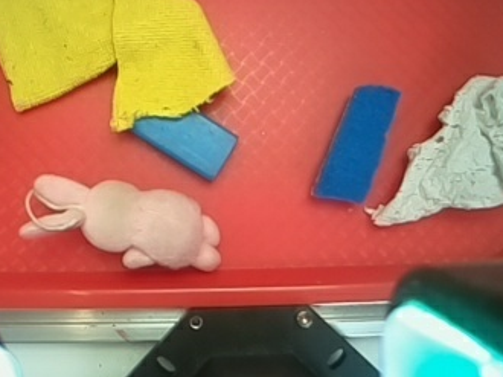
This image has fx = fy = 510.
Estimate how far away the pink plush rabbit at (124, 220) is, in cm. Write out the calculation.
Actual size ≈ 3.6 cm
Edge pixels: (118, 254), (131, 183)
Apparent size = √((131 − 118)² + (254 − 183)²) = 72 px
Depth = focal length × actual size / apparent size = 510 × 3.6 / 72 = 25.5 cm
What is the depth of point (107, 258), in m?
0.276
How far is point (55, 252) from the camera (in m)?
0.278
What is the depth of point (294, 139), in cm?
28.6
